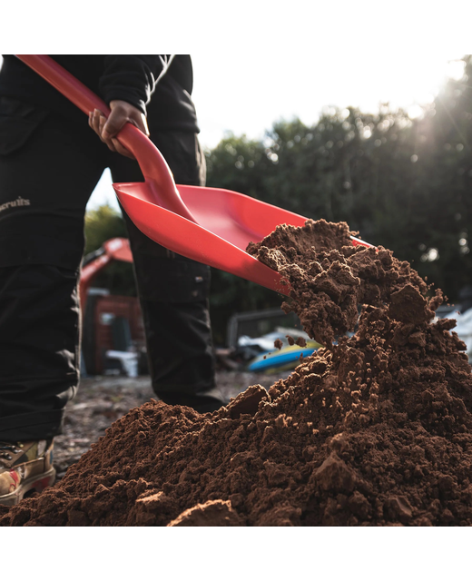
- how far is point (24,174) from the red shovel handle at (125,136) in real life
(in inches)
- 7.5 inches
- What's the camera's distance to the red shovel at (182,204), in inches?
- 41.7 inches
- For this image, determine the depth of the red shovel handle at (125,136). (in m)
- 1.013 metres
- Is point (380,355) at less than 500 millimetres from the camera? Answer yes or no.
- no
